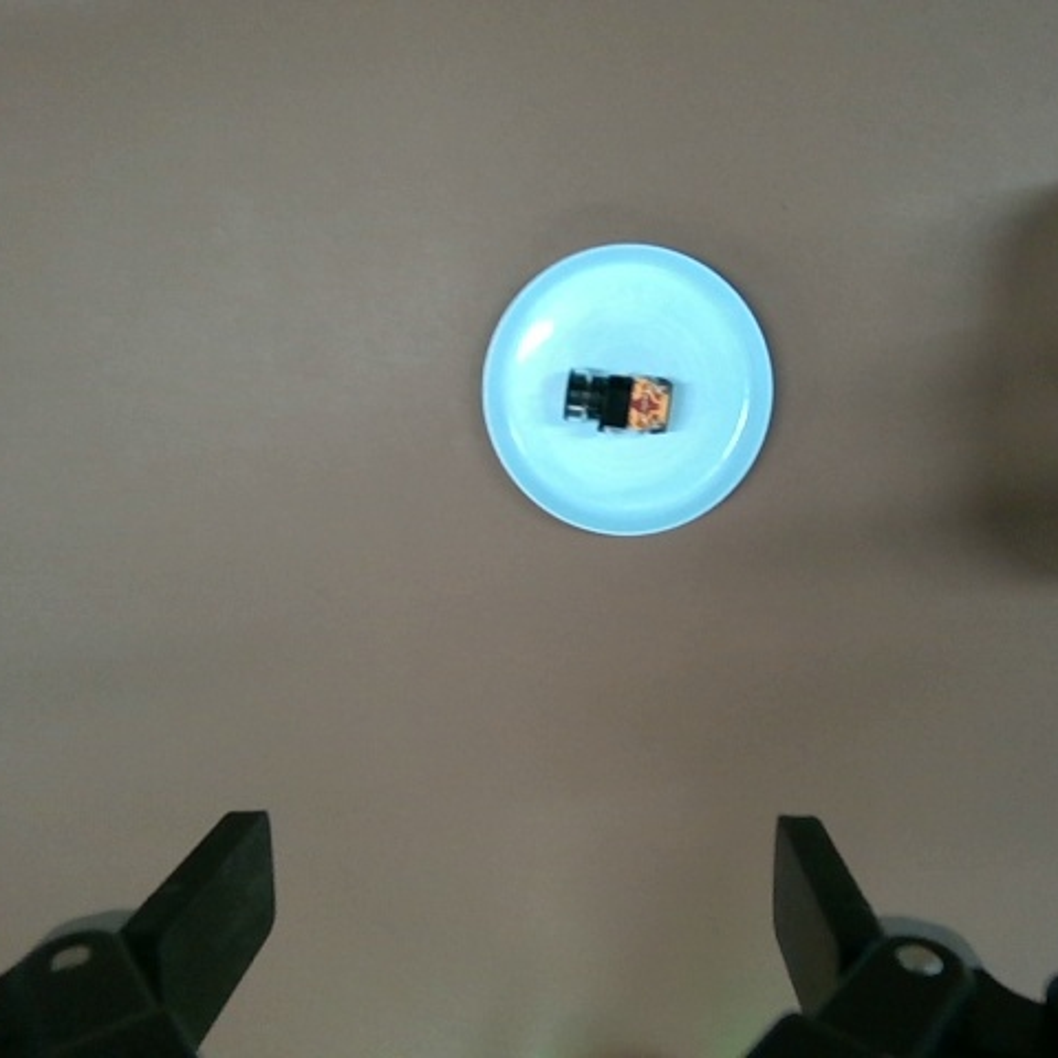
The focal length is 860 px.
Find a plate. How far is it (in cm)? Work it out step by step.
Location: (640, 492)
Opposite edges: (481, 390), (774, 390)
Size in the image = 774 − 481 = 293 px
Physical size ≈ 18.9 cm
Depth = focal length × physical size / size in the image = 860 × 18.9 / 293 = 55.5 cm
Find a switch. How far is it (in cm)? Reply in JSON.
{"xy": [620, 400], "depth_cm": 53.9}
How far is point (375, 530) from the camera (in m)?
0.601
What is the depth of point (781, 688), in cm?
60.5
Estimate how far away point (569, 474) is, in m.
0.577
